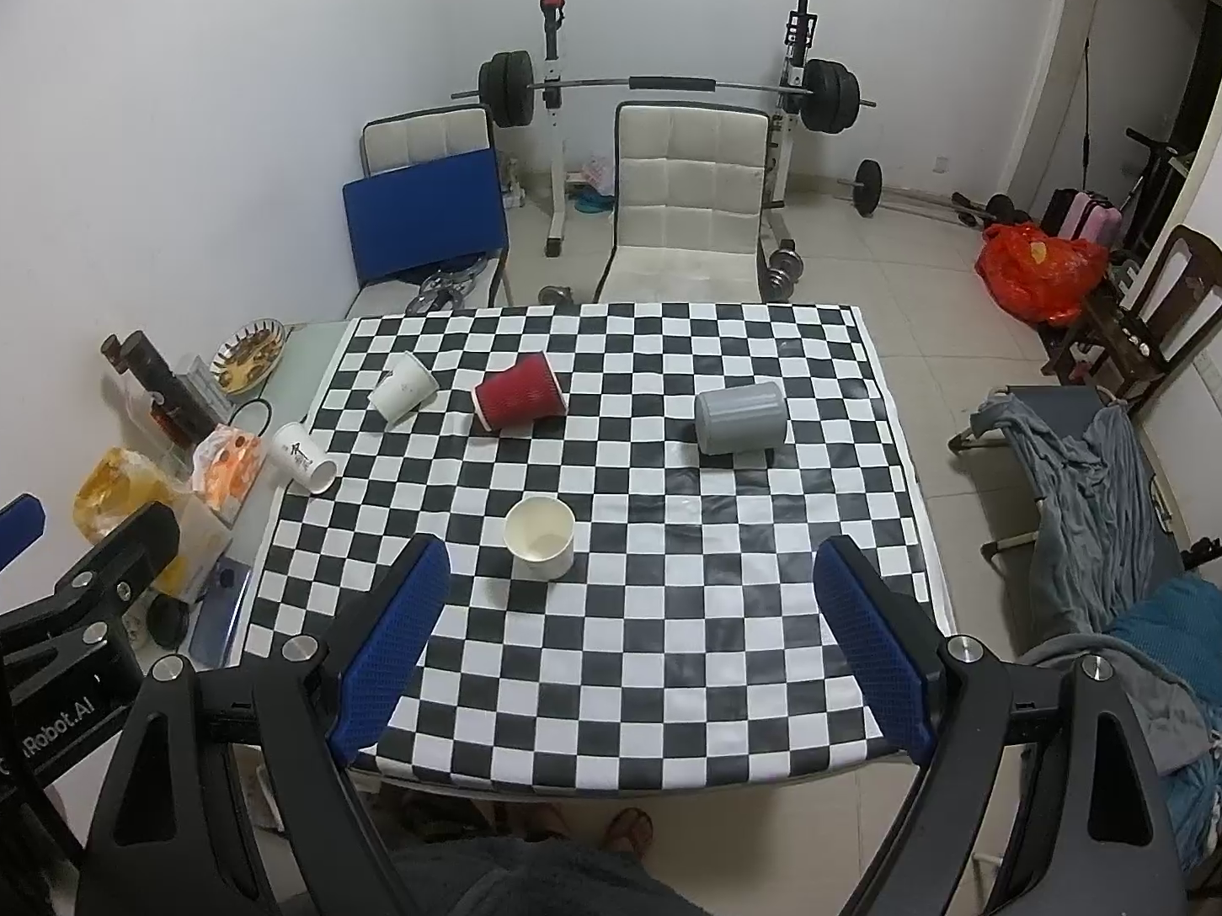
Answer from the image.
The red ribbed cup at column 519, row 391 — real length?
11.5 centimeters
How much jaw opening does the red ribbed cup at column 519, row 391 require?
8.0 centimeters
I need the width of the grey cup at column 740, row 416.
8.0 centimeters
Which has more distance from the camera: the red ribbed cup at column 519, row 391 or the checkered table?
the red ribbed cup
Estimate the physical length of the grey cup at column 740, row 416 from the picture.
11.6 centimeters
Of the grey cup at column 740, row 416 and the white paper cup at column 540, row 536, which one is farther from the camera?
the grey cup
